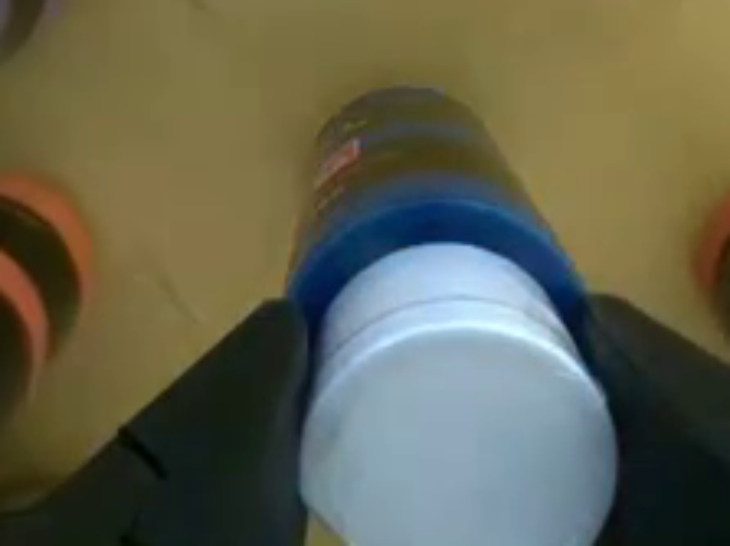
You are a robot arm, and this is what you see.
If I'm looking through this camera, how far away is the spot at 718,197? A rough figure will do. -> 19 cm
depth from camera for the spot at 564,8
A rough figure will do. -> 18 cm
How far from the camera would you say the spot at 705,63 is? A rough figure will do. -> 18 cm
